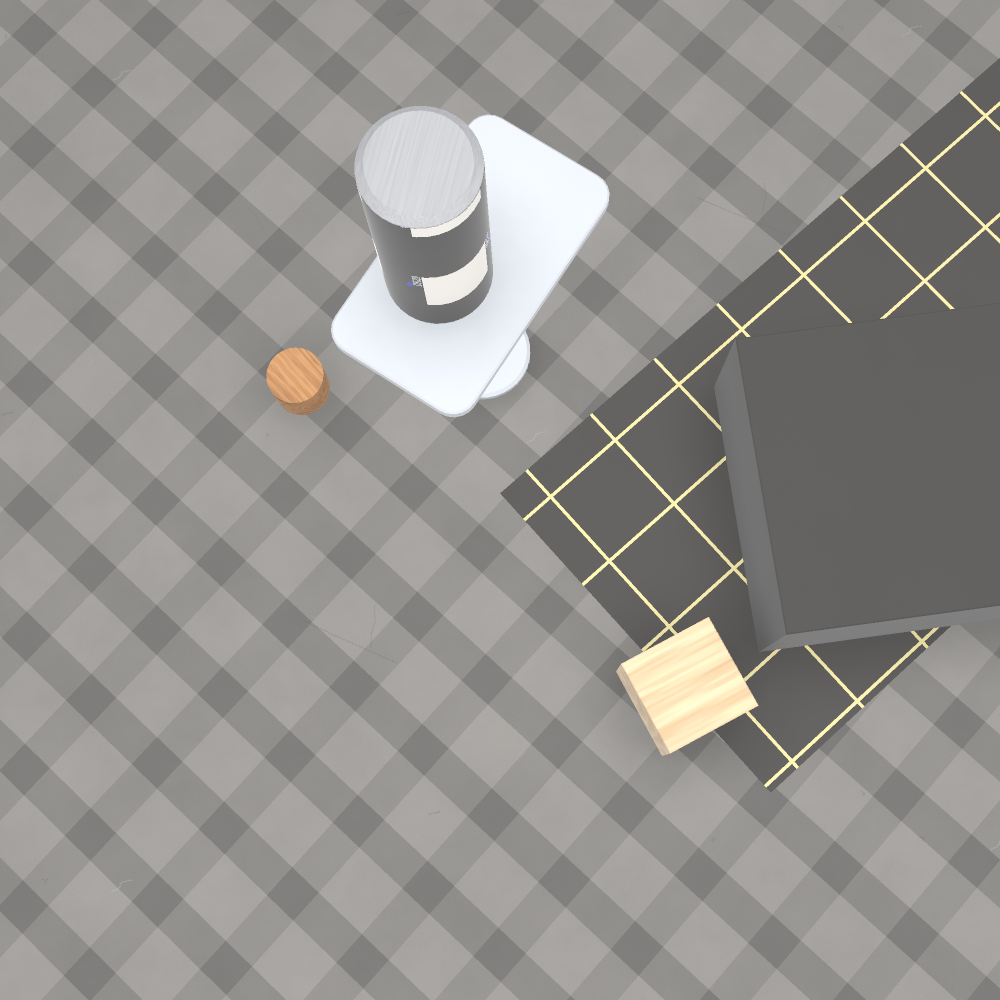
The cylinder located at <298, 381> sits 0.863 m from the camera.
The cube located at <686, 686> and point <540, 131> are 0.357 m apart.
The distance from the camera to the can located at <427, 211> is 0.599 m.
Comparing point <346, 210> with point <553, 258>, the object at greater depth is point <346, 210>.
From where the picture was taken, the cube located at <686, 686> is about 0.798 m away.
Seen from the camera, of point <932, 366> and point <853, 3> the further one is point <853, 3>.
